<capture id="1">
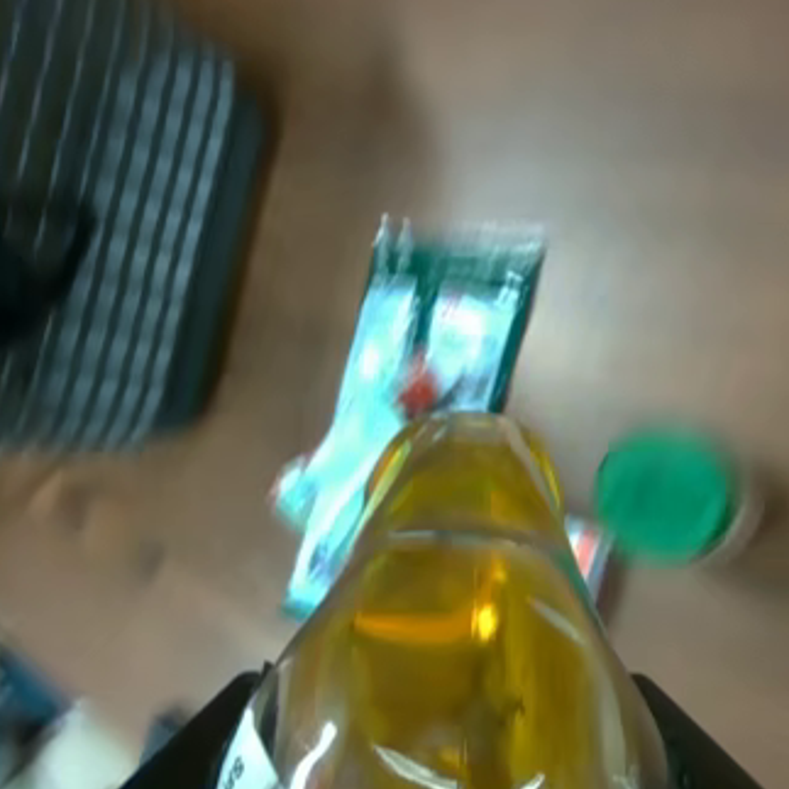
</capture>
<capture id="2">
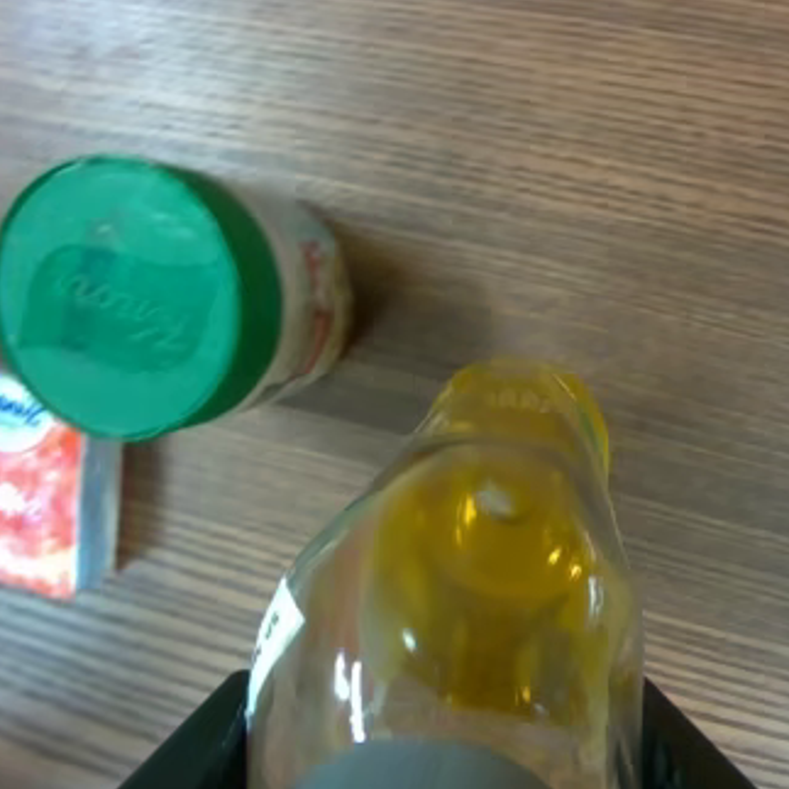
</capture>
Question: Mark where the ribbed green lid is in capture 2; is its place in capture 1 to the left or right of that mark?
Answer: right

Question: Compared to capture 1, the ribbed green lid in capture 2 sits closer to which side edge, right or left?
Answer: left

